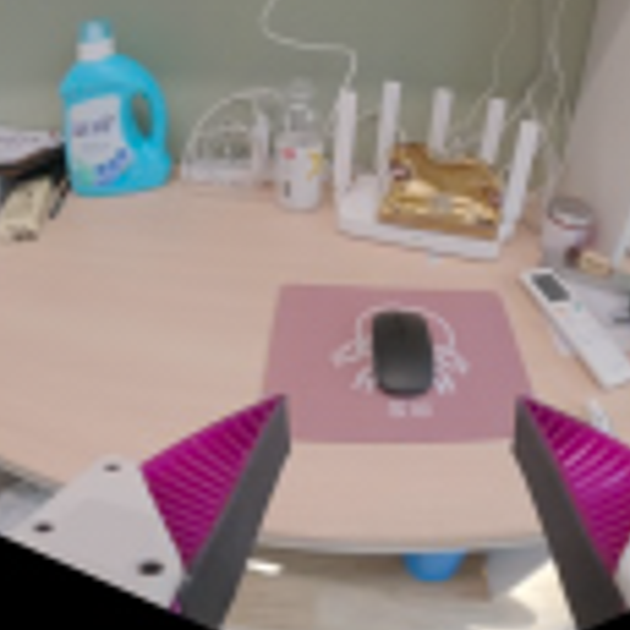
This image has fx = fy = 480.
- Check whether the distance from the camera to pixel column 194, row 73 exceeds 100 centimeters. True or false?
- false
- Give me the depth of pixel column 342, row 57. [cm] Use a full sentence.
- Pixel column 342, row 57 has a depth from the camera of 65 centimeters.
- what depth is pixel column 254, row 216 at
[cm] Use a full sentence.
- Pixel column 254, row 216 lies at roughly 68 centimeters from the camera.
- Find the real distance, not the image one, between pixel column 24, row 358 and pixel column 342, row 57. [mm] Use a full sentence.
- The distance separating pixel column 24, row 358 and pixel column 342, row 57 is roughly 604 millimeters.
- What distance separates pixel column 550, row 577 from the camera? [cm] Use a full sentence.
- In this image, the depth of pixel column 550, row 577 is roughly 93 centimeters.
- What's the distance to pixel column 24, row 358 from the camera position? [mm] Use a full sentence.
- Pixel column 24, row 358 is at a depth of 461 millimeters.
